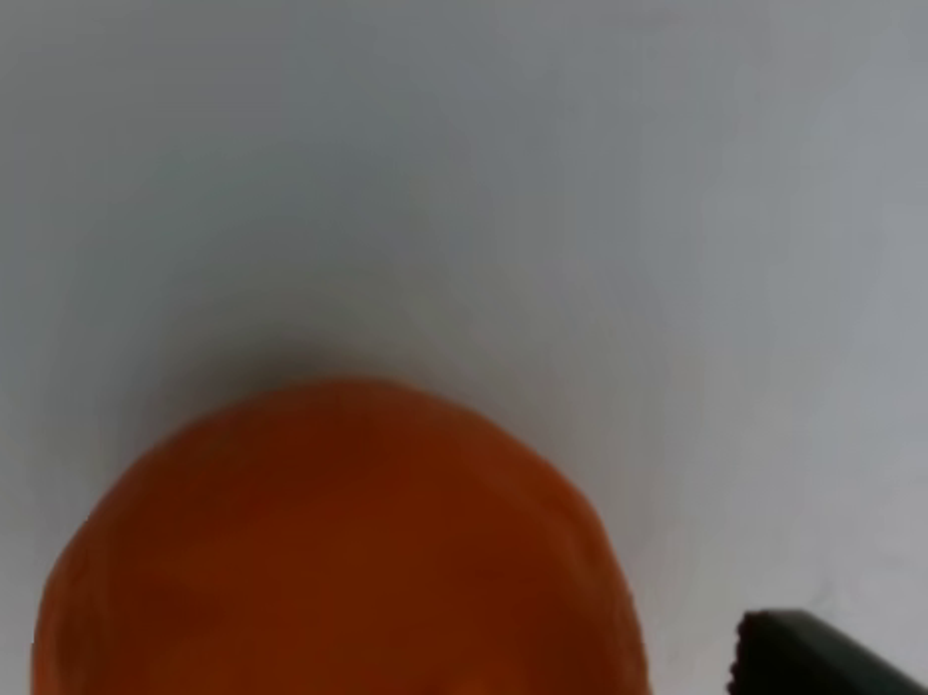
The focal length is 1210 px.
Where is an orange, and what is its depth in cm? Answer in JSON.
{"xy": [340, 614], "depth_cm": 11.7}
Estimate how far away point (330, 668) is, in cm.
11.5
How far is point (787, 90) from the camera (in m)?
0.163
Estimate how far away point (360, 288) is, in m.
0.170
